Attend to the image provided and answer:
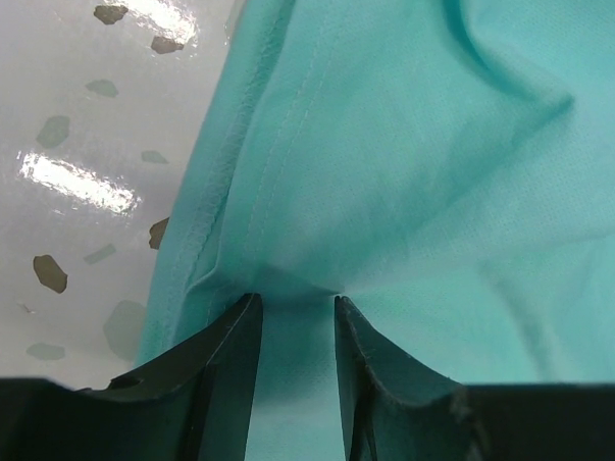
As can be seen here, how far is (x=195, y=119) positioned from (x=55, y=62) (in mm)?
41

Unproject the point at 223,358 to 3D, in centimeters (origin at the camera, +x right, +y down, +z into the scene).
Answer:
(-1.8, 2.8, 8.7)

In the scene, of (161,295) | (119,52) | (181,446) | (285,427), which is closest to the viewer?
(181,446)

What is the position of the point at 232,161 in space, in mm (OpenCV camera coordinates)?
(-25, -23, 133)

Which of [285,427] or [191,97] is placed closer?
[191,97]

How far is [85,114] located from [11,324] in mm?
74

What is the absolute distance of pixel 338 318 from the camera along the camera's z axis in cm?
12.2

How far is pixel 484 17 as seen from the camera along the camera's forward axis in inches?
5.23

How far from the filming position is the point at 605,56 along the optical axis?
145mm

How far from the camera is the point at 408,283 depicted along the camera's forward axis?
0.508 feet

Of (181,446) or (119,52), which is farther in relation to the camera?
(119,52)

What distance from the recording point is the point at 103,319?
139mm

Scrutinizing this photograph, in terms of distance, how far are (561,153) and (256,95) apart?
0.368ft

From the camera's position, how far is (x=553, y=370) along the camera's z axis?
17.6 cm

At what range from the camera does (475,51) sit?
13.8 centimetres

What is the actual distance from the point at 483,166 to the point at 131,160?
0.402ft

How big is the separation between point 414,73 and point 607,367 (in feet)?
0.558

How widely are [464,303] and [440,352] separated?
2.4cm

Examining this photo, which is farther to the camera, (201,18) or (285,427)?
(285,427)

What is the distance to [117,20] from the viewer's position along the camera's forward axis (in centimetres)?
11.7

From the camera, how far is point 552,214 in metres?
0.148

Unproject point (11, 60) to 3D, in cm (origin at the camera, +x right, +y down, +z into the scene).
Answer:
(-8.3, -4.8, 11.4)

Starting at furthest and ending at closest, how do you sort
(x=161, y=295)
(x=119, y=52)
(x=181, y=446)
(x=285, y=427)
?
(x=285, y=427) → (x=161, y=295) → (x=119, y=52) → (x=181, y=446)
